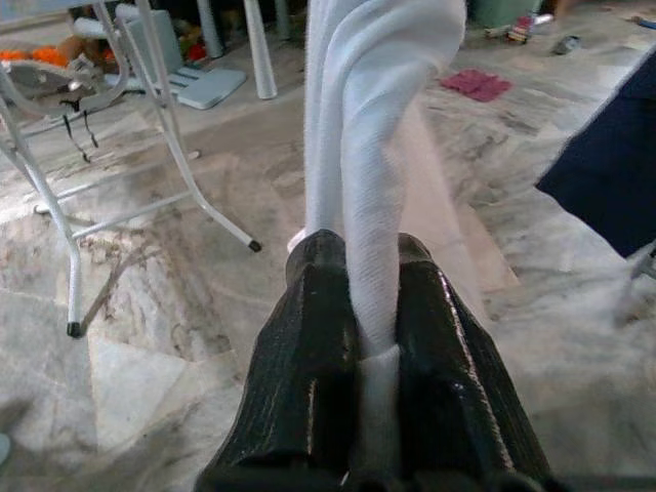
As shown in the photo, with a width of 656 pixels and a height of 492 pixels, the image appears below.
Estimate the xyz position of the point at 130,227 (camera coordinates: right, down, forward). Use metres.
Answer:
(-0.601, -0.042, 1.281)

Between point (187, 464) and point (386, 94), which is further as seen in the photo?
point (187, 464)

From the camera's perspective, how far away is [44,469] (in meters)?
0.824

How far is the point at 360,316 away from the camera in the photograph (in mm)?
63

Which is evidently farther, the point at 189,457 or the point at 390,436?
the point at 189,457

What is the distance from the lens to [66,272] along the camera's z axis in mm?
1178

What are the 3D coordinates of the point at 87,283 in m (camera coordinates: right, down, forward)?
(-0.649, 0.116, 1.134)

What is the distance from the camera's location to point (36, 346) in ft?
3.326

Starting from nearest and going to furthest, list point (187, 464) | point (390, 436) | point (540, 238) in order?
point (390, 436) → point (187, 464) → point (540, 238)

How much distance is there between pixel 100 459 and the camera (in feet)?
2.706

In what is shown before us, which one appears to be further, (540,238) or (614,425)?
(540,238)

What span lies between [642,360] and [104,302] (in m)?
1.261

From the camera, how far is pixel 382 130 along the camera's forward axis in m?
0.068

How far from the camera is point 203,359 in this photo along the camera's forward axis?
94.5 centimetres

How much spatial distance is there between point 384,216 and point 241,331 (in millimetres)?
970

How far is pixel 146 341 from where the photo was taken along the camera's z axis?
98.9 cm

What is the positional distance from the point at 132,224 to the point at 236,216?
0.323 meters

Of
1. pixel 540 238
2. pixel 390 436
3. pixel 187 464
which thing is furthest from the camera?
pixel 540 238

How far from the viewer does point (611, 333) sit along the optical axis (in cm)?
92.4

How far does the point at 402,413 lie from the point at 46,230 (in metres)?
1.527

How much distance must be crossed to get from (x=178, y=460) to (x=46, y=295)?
0.627 meters

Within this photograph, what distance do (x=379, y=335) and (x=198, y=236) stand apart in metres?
1.229

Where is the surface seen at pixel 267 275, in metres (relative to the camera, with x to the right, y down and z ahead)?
(-0.158, 0.091, 1.101)
